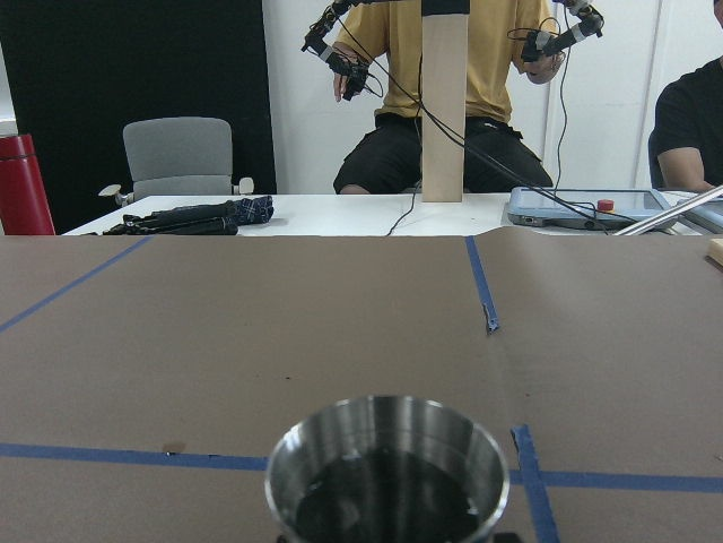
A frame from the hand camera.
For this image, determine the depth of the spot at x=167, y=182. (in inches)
Roughly 88.7in.
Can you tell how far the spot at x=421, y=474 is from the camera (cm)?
Roughly 12.5cm.
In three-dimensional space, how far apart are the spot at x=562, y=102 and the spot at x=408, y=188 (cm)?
Roughly 126.8cm.
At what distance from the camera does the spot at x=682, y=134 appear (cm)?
Roughly 138.5cm.
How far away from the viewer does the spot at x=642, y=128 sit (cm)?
Roughly 234.8cm.
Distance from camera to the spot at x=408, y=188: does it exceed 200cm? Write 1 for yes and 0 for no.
0
